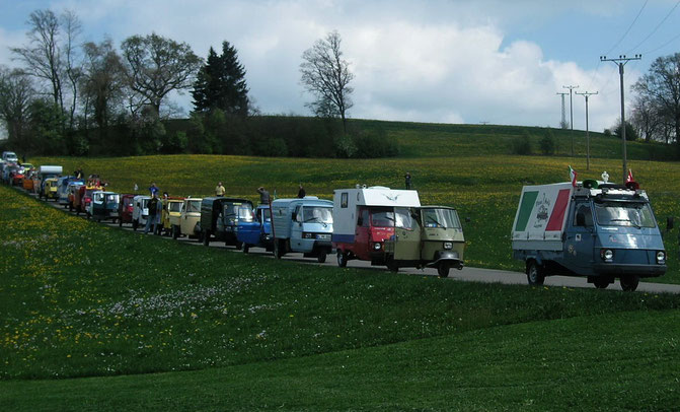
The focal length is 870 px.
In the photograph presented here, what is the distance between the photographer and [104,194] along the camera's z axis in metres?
54.6

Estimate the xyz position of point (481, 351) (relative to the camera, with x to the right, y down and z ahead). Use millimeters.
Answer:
(2408, 2468, 14844)

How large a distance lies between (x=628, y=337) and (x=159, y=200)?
36600 mm

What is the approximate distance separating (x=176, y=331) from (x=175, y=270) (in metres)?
10.8

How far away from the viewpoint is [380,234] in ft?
90.2

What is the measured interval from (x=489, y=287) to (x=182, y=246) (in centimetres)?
2204

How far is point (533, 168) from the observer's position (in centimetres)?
7731

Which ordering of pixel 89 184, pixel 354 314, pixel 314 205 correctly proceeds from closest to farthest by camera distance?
pixel 354 314 → pixel 314 205 → pixel 89 184

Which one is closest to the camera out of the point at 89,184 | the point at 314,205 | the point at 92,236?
the point at 314,205

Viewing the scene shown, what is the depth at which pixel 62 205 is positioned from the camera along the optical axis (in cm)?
6494

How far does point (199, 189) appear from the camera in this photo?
234 feet

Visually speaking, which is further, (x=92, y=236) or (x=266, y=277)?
(x=92, y=236)

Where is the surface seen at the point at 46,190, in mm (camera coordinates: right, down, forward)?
(-23098, -1235, 68750)

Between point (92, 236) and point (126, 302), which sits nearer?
point (126, 302)

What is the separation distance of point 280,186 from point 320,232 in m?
41.1

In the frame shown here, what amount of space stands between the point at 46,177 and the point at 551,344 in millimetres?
62465

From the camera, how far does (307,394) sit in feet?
42.3

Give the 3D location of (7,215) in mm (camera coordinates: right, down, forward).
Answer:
(-21007, 608, 55281)

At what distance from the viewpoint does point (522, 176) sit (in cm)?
7150

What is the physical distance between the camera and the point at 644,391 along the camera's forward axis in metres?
10.5

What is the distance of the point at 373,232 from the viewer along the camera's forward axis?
27547mm

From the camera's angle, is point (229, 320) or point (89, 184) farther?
point (89, 184)

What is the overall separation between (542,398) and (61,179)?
60.3 meters
